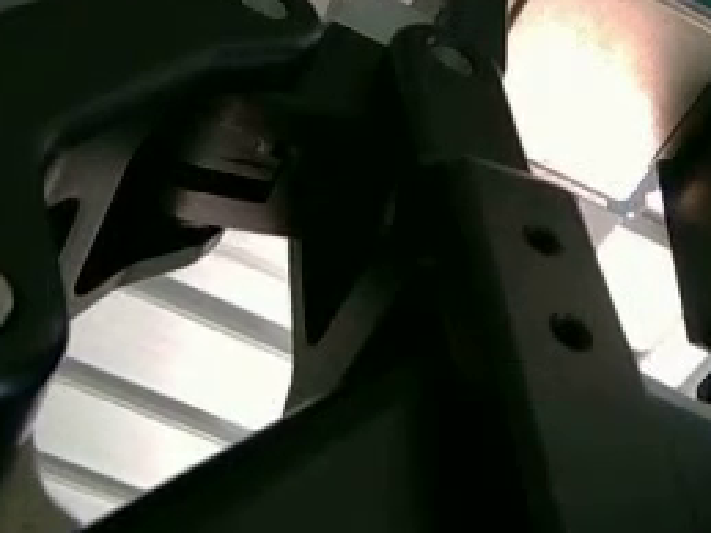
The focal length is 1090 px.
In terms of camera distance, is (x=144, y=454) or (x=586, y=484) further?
(x=144, y=454)

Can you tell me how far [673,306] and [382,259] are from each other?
0.185 m

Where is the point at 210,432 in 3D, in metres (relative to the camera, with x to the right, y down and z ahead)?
(-0.039, 0.045, 0.321)

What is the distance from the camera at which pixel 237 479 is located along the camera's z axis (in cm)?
7.1

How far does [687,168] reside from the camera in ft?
0.495

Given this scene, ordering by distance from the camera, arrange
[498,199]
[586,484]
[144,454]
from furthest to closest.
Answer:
[144,454]
[498,199]
[586,484]

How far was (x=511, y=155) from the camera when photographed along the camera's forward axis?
0.329 feet

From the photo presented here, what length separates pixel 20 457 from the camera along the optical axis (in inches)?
2.97

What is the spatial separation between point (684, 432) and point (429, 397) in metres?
0.021

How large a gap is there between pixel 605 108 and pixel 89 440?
220 millimetres

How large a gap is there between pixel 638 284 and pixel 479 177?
183 mm

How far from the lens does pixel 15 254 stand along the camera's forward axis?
7.5 cm

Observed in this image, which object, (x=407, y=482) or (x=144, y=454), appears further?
(x=144, y=454)

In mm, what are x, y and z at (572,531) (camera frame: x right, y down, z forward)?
(13, 16, 65)

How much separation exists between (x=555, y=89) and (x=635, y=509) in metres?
0.089

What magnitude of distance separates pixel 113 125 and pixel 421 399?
1.37 inches

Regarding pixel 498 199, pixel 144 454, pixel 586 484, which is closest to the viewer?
pixel 586 484

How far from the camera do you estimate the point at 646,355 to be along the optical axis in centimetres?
27.8

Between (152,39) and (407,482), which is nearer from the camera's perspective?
(407,482)

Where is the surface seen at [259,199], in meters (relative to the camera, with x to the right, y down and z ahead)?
(-0.010, -0.007, 0.115)

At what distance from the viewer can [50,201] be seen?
9.2cm

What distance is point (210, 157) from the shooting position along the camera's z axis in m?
0.111

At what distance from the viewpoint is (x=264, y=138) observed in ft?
0.360
